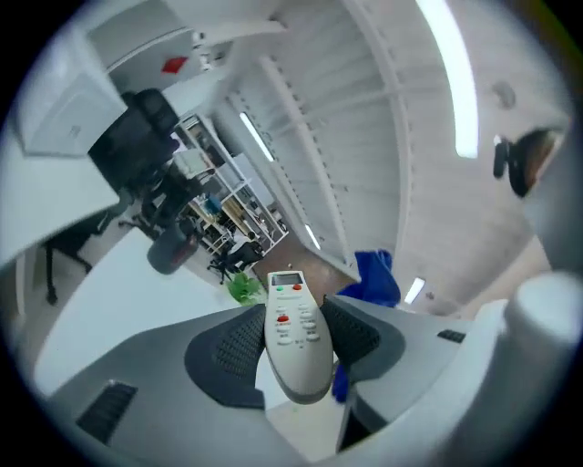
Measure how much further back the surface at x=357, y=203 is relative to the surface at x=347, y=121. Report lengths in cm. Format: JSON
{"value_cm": 106}
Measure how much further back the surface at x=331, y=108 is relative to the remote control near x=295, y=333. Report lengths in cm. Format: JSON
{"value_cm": 140}
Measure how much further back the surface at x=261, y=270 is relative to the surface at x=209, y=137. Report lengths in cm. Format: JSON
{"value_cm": 332}
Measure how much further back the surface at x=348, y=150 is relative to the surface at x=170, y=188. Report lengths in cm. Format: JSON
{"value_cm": 72}
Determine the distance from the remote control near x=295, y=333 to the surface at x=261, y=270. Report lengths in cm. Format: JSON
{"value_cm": 611}
